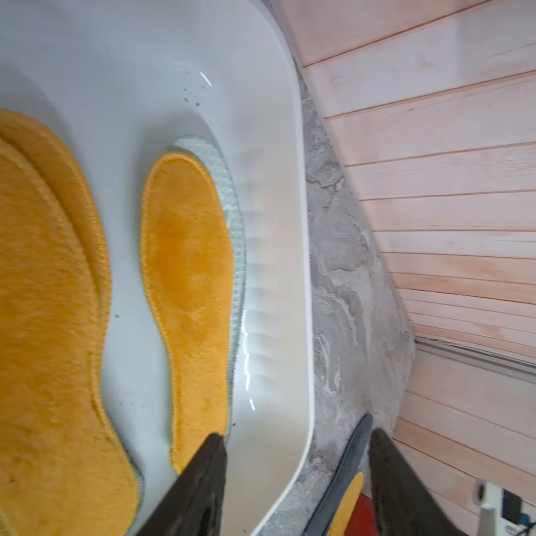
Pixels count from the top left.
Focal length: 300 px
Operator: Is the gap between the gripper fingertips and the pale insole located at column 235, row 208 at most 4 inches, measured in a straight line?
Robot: No.
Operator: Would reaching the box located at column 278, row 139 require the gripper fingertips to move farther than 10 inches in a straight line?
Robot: No.
